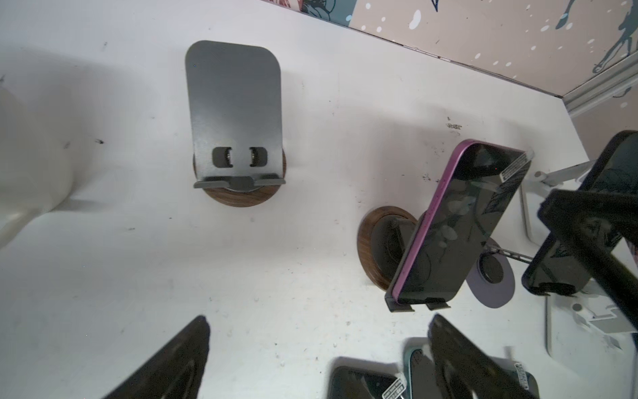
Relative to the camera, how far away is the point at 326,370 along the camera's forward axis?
0.683 ft

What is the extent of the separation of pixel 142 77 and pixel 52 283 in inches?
7.81

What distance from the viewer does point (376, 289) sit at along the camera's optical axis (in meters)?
0.245

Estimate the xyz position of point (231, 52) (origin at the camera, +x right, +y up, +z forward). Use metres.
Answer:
(-0.065, 0.102, 0.167)

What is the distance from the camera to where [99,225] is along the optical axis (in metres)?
0.193

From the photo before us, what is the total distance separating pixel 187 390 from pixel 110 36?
1.123 feet

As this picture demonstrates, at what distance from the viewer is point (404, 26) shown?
0.411m

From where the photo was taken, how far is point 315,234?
9.64 inches

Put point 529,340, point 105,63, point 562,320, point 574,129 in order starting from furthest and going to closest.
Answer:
point 574,129 → point 562,320 → point 529,340 → point 105,63

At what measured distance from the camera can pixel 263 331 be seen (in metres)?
0.203

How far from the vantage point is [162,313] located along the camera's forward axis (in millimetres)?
186

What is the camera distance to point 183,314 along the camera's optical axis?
0.190 meters

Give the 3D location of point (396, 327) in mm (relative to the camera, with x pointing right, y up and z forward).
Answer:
(80, -124, 238)

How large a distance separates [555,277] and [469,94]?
1.040 feet

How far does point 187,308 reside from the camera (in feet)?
0.630

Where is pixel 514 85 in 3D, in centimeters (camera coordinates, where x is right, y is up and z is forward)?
(40.2, 22.0, 46.7)

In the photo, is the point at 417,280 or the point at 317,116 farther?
the point at 317,116

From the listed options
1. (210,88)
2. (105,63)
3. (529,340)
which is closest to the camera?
(210,88)

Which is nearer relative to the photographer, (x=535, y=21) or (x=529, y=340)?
(x=529, y=340)

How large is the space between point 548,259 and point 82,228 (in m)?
0.412

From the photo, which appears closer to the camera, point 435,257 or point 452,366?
point 452,366

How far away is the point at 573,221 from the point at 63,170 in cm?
33.3

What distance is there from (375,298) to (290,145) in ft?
0.609
